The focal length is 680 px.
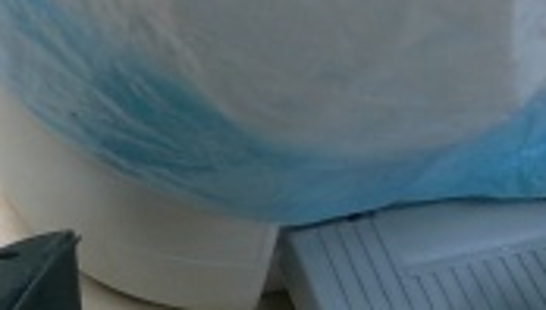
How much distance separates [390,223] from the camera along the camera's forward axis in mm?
110

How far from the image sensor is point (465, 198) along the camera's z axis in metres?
0.118

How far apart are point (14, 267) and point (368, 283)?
49 mm

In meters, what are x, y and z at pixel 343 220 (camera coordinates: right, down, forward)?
(0.011, 0.011, 0.108)

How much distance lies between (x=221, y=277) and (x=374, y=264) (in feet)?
0.087

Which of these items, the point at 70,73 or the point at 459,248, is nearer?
the point at 70,73

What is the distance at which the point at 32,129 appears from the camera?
0.101m

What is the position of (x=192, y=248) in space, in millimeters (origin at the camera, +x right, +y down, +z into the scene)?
(-13, 16, 112)

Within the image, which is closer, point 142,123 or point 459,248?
point 142,123

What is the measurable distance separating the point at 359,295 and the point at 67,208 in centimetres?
4.8

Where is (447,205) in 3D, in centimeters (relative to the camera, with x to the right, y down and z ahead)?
(3.0, 0.9, 11.6)

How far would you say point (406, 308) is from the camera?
0.322 feet

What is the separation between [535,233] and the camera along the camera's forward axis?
11.5 cm

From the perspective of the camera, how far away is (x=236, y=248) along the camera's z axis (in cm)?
10.7

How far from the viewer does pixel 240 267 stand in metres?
0.102

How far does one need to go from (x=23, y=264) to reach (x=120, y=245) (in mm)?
23

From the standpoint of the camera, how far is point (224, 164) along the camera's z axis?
9.1cm

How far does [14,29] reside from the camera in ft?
0.263
